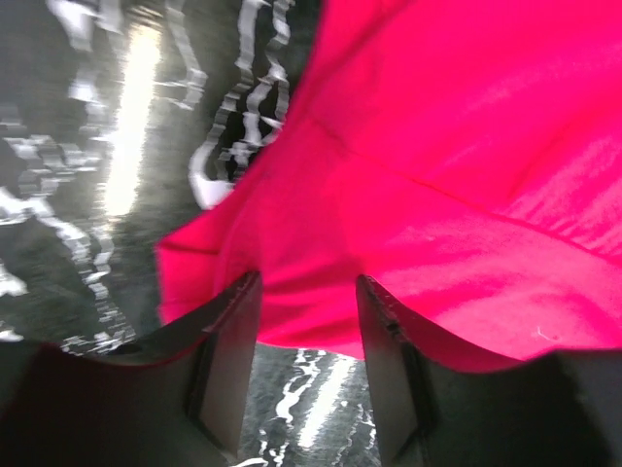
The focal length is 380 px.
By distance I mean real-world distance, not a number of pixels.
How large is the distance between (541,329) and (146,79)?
20.4 cm

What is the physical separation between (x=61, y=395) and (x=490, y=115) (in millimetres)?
143

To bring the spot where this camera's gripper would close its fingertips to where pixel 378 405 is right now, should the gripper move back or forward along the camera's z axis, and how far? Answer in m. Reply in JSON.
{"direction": "back", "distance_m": 0.041}

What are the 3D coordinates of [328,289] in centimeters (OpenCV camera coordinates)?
(0.7, 2.2, 15.9)

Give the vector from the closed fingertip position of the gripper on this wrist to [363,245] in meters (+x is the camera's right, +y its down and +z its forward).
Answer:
(0.023, -0.016, 0.004)

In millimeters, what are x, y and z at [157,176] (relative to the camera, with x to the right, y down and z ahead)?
(-54, -21, 131)

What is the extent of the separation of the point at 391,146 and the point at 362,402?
14.0 centimetres

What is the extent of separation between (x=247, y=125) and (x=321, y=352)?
111 millimetres

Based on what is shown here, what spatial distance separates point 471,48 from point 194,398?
0.424ft

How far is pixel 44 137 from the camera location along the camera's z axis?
120mm

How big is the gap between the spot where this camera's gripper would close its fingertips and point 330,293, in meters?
0.015

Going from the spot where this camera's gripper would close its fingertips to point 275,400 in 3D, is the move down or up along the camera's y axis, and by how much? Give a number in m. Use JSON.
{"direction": "down", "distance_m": 0.064}

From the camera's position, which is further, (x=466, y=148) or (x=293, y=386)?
(x=293, y=386)

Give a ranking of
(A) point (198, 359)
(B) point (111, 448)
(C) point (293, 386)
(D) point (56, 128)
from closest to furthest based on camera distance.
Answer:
(B) point (111, 448) → (A) point (198, 359) → (D) point (56, 128) → (C) point (293, 386)

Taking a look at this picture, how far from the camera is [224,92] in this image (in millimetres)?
123

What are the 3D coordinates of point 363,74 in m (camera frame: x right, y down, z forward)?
(0.017, -0.053, 0.124)

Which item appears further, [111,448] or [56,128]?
[56,128]

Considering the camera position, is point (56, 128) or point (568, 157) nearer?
point (56, 128)

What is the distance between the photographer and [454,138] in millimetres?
136

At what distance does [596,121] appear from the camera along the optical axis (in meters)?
0.138

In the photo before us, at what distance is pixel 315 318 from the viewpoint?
0.541 ft

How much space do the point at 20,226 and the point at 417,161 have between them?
143 mm

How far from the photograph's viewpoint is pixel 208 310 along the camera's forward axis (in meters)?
0.104

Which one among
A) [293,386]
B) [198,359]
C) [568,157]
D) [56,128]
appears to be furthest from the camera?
[293,386]

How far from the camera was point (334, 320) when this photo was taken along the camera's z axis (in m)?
0.168

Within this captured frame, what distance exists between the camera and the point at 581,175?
145mm

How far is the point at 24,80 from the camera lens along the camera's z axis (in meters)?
0.112
